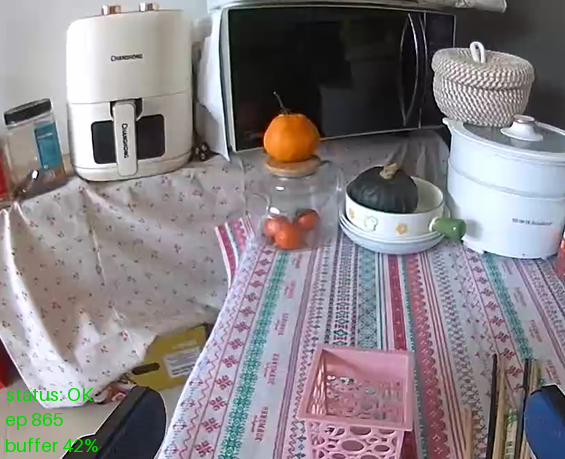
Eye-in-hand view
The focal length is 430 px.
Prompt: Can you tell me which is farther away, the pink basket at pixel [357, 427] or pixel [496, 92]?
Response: Pixel [496, 92]

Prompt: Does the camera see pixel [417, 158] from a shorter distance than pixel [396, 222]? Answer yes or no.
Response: No

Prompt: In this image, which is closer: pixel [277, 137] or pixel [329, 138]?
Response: Pixel [277, 137]

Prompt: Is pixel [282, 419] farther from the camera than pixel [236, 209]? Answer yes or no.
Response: No

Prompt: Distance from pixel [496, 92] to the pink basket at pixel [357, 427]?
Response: ~52.8 centimetres

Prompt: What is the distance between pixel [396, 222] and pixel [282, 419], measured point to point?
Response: ~32.1 centimetres

